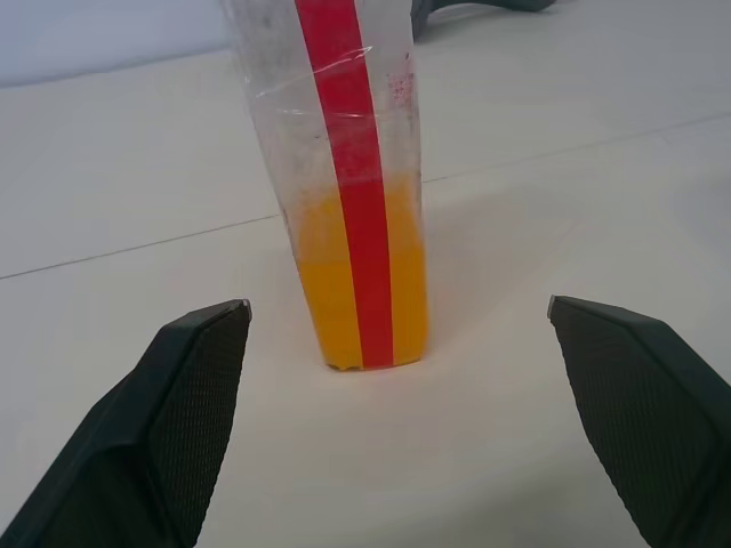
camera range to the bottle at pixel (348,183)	5.0 inches.
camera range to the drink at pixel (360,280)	5.8 inches.
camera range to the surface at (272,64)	4.4 inches.
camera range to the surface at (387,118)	4.7 inches.
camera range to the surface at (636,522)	2.9 inches.
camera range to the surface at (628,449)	2.9 inches.
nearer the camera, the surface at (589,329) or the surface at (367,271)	The surface at (589,329).
